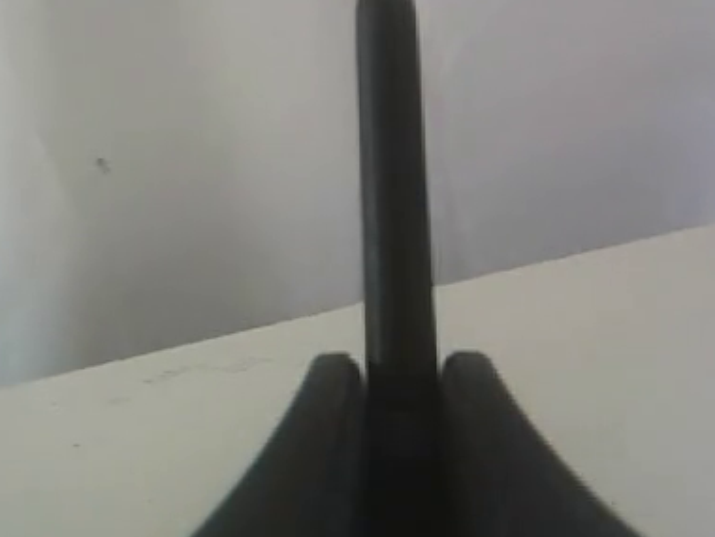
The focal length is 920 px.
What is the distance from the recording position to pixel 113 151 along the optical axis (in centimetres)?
59.9

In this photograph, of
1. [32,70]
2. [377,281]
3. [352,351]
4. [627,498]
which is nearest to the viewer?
[377,281]

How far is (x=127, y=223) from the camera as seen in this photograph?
0.623 meters

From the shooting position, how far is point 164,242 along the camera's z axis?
0.632 metres

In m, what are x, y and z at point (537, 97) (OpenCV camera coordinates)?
(0.118, -0.112, 0.597)

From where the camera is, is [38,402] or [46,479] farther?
[38,402]

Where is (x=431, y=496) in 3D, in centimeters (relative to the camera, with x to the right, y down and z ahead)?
(0.9, 2.6, 11.0)

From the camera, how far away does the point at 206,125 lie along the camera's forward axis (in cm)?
59.3

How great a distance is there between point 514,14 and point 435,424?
1.637 feet

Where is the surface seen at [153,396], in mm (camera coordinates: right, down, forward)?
(-114, 71, 532)

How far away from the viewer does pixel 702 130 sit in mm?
617

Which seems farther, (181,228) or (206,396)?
(181,228)

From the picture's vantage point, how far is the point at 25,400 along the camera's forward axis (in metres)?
0.559

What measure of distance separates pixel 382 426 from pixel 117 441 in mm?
419

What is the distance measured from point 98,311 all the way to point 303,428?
1.911 feet

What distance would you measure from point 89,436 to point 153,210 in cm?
16.6

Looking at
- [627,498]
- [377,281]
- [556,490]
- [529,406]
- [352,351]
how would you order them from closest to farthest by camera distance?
[556,490], [377,281], [627,498], [529,406], [352,351]

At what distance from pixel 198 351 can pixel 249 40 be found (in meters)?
0.192

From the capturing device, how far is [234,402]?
51.0 centimetres

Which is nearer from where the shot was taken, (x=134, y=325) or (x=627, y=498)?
(x=627, y=498)

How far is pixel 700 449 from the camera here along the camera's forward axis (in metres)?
0.408

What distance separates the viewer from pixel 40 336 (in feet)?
2.174

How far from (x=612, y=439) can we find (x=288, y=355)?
0.192 m
